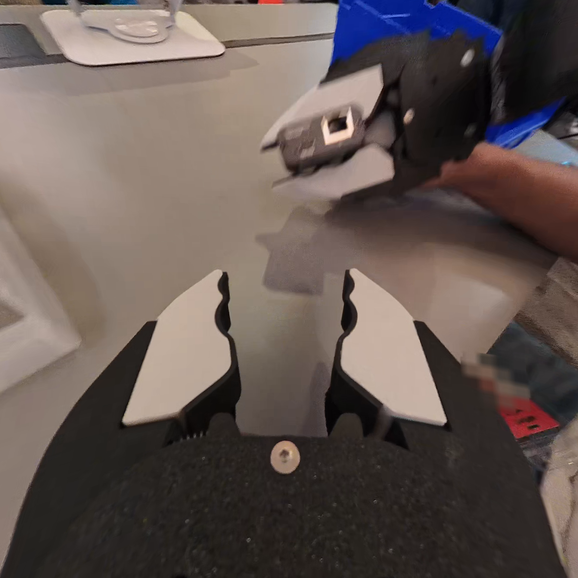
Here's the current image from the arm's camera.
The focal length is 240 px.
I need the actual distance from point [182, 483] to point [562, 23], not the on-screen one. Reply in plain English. Estimated: 0.176 m.
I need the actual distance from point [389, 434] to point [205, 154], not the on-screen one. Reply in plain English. Estimated: 0.315 m.
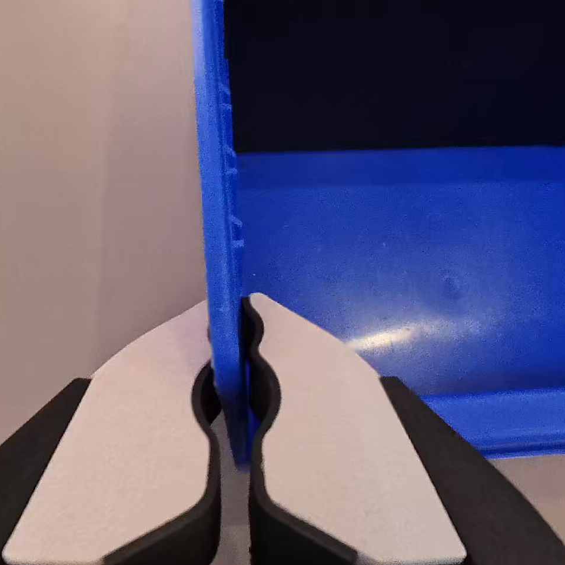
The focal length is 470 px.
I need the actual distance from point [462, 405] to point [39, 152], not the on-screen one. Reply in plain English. Estimated: 0.212 m.
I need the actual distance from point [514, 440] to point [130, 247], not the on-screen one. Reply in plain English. Estimated: 0.163 m.
